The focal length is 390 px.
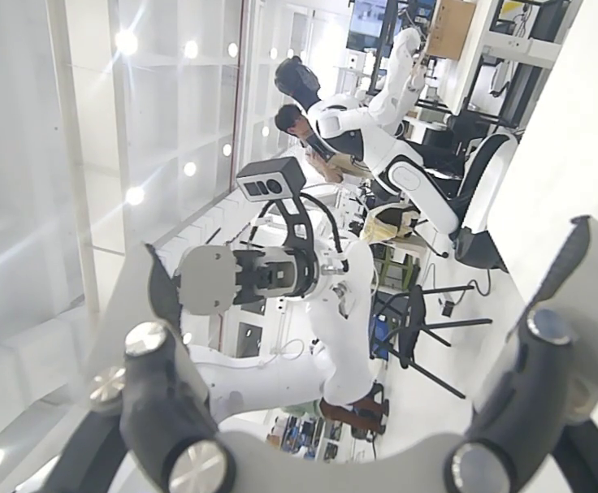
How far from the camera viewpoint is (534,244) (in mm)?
436

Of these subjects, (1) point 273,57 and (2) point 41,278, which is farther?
(1) point 273,57

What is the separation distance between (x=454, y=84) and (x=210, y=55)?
4.325 metres

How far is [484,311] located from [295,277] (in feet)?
7.654

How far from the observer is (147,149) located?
15.337 feet

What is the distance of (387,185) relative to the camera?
77.32 inches

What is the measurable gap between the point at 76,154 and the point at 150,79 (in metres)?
1.232

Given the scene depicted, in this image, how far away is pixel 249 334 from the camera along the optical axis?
600.4cm

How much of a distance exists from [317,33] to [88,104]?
332.5cm

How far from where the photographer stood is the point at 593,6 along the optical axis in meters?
0.405

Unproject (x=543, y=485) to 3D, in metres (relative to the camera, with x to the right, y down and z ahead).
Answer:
(0.977, 0.944, 1.372)

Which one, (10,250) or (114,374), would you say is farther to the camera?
(10,250)

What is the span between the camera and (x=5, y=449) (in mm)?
4523

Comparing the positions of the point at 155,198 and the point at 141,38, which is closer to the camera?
the point at 141,38

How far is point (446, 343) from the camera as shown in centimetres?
281.5

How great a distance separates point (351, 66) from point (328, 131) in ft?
13.193

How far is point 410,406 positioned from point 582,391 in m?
3.868

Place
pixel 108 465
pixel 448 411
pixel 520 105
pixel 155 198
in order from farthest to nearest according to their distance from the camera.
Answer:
pixel 155 198 → pixel 448 411 → pixel 520 105 → pixel 108 465

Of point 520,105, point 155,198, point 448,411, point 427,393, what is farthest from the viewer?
point 155,198

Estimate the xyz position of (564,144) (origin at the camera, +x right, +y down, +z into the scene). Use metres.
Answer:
(0.338, -0.129, 0.410)

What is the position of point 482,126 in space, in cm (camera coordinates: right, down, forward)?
(143.1, -92.7, 258.3)

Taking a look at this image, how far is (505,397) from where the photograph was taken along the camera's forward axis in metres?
0.063

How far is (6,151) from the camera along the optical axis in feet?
11.149
